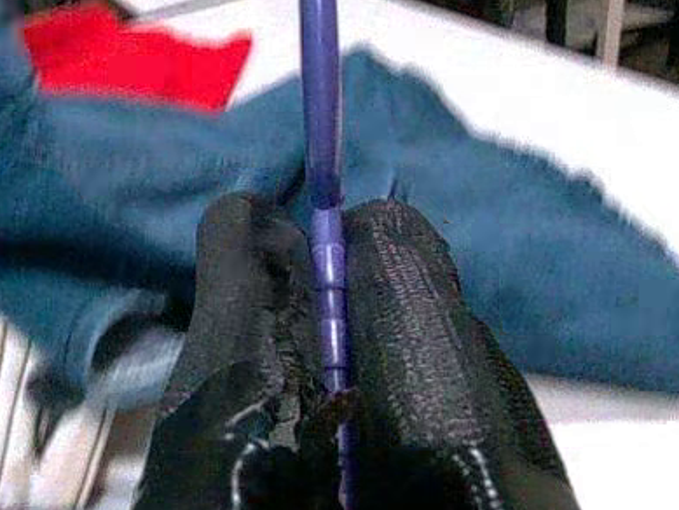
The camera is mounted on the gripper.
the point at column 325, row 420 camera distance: 6.3 centimeters
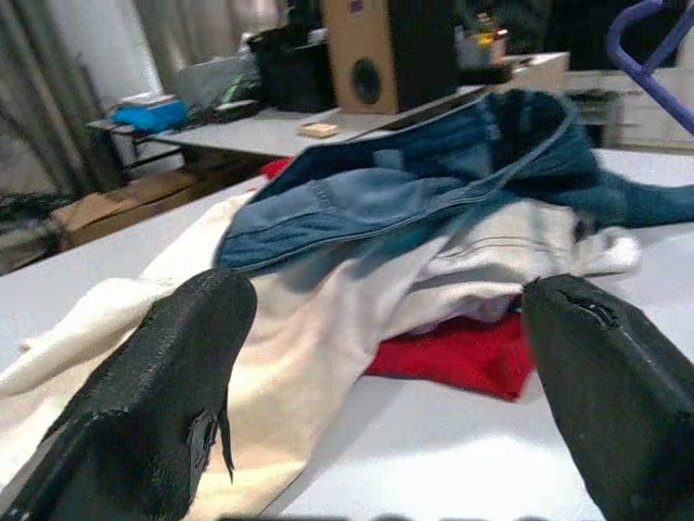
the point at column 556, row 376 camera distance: 8.7 centimeters
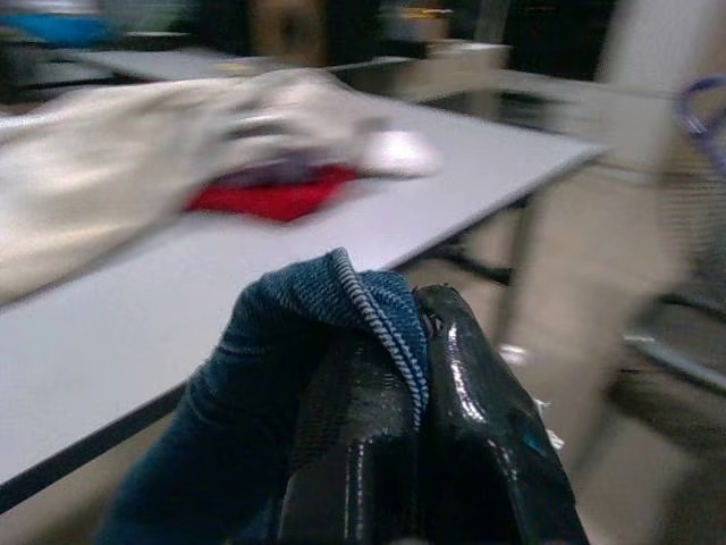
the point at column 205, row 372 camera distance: 9.8 centimeters
